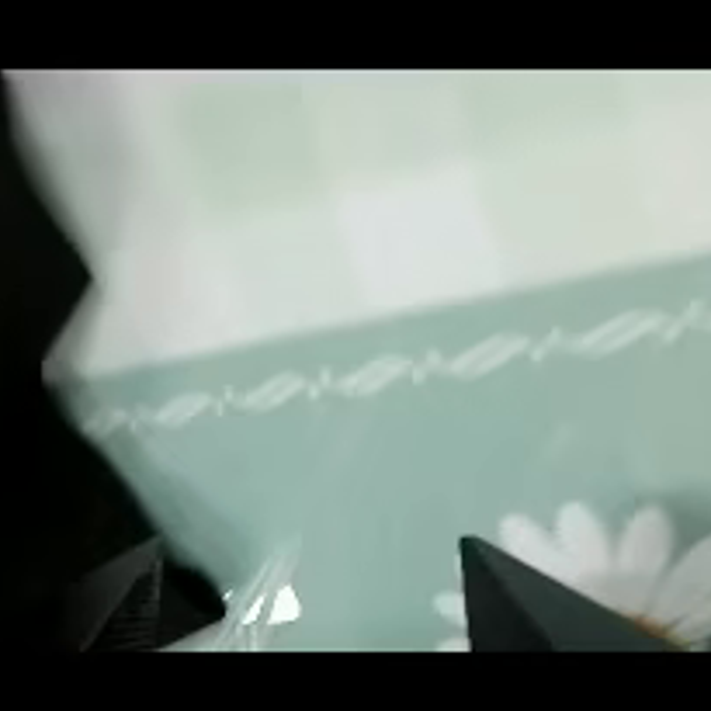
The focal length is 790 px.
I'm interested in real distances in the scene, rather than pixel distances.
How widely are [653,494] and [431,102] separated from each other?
0.451ft

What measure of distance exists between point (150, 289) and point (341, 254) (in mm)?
69

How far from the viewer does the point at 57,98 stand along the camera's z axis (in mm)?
251

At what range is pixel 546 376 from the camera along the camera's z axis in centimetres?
24.7

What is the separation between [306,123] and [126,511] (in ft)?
0.55

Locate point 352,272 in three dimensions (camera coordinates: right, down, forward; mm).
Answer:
(-1, -26, 249)

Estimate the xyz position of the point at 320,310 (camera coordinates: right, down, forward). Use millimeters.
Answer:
(-11, -14, 257)

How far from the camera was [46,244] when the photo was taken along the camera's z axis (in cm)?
27.0

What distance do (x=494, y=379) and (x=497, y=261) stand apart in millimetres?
38

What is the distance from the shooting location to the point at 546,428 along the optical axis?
25.4 cm

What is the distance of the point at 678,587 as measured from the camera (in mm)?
265

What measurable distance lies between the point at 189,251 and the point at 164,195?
1.9cm

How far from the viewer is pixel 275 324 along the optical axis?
26.2 centimetres

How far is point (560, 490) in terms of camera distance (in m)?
0.26

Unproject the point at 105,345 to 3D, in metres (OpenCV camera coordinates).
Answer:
(-0.089, -0.004, 0.280)

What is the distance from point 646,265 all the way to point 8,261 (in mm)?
207

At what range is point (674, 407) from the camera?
241mm

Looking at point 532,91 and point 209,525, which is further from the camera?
point 209,525

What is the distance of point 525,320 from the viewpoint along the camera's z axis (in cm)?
24.2
